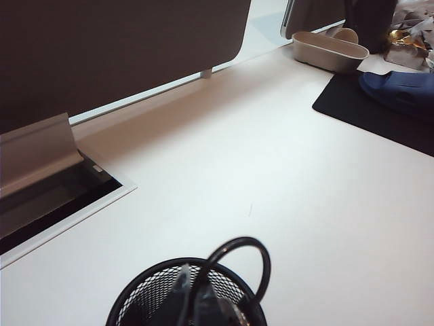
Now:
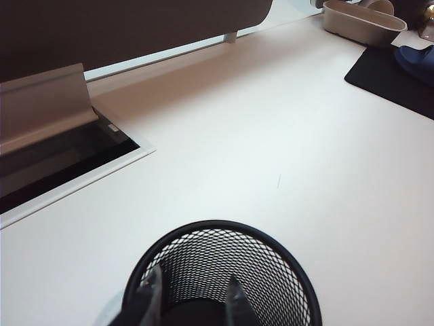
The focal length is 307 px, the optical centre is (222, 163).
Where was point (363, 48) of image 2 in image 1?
[331, 75]
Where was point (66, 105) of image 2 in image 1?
[53, 150]
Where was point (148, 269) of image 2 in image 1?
[124, 304]
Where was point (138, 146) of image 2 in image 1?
[121, 184]
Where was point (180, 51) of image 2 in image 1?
[159, 90]
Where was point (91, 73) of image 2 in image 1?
[76, 116]
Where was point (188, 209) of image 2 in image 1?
[168, 242]
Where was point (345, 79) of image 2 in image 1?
[313, 107]
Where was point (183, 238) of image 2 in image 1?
[155, 275]
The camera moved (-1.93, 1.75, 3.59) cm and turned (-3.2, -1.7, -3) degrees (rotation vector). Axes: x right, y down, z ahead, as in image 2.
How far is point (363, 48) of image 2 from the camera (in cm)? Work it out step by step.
Same point in image 1: (331, 75)
Lens distortion: small
With the camera's turn undone = (331, 75) rotated by (3.2, 1.7, 3) degrees = (348, 61)
Disparity in x = 348 - 363 = -15 px
Pixels from centre = 348 - 222 = 126 px
Depth = (focal length * move right - pixels from centre * move ahead) / disparity = (307 * (-1.93) - 126 * 3.59) / (-15) = (-592.51 - 452.34) / (-15) = -1044.85 / (-15) = 69.7 cm
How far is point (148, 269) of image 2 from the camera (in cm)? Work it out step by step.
Same point in image 1: (124, 304)
Lens distortion: small
With the camera's turn undone = (124, 304) rotated by (3.2, 1.7, 3) degrees = (130, 278)
Disparity in x = 130 - 148 = -18 px
Pixels from centre = 130 - 222 = -92 px
Depth = (focal length * move right - pixels from centre * move ahead) / disparity = (307 * (-1.93) - (-92) * 3.59) / (-18) = (-592.51 - (-330.28)) / (-18) = -262.23 / (-18) = 14.6 cm
